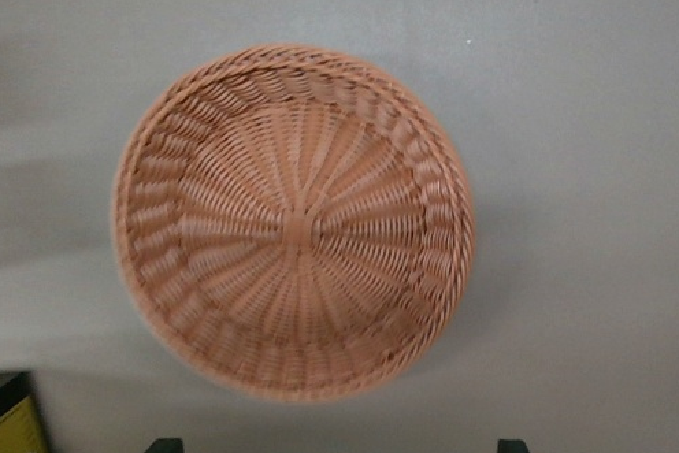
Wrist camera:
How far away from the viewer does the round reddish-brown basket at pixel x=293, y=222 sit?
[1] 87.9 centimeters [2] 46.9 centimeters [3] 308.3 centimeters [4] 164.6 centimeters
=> 2
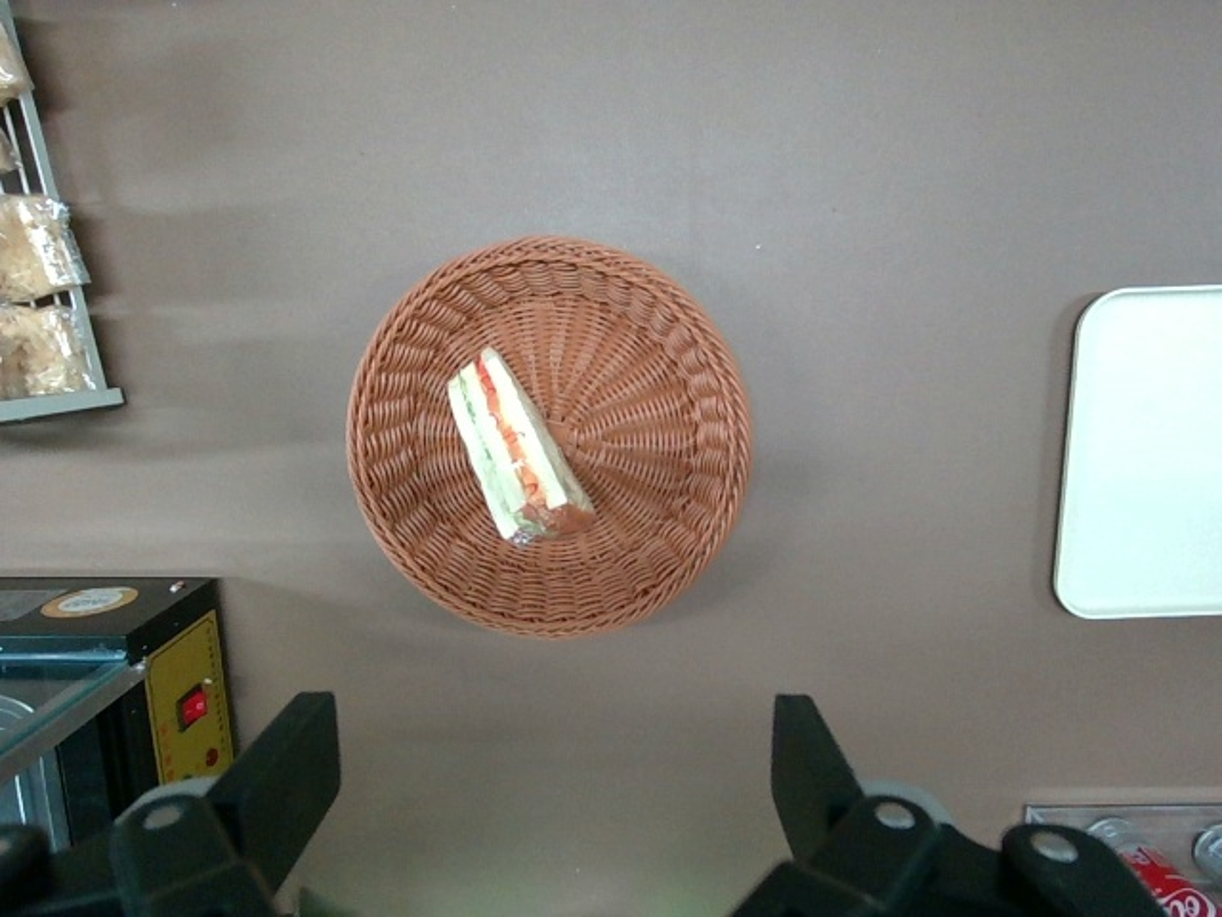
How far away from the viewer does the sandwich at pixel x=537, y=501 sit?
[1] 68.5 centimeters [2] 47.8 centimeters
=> 2
